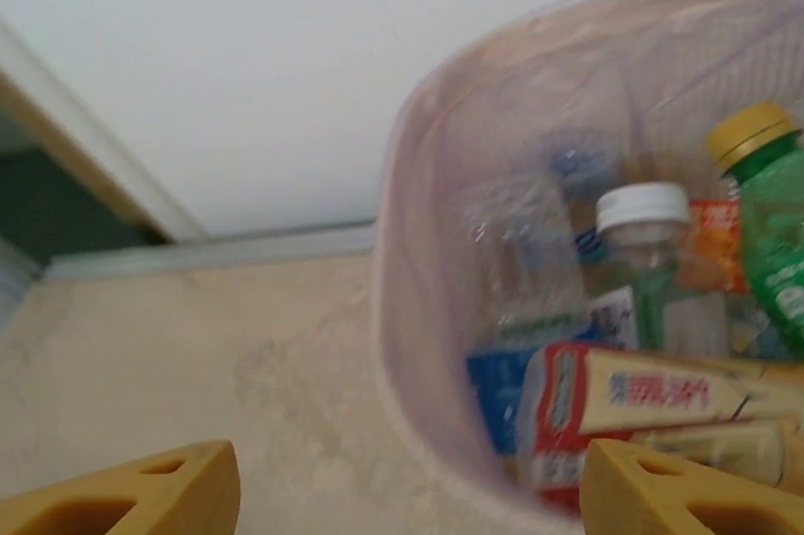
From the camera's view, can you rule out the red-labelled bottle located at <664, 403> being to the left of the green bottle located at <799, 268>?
No
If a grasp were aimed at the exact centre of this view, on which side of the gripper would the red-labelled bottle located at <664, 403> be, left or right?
Right
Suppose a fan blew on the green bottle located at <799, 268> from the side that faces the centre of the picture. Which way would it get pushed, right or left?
Right
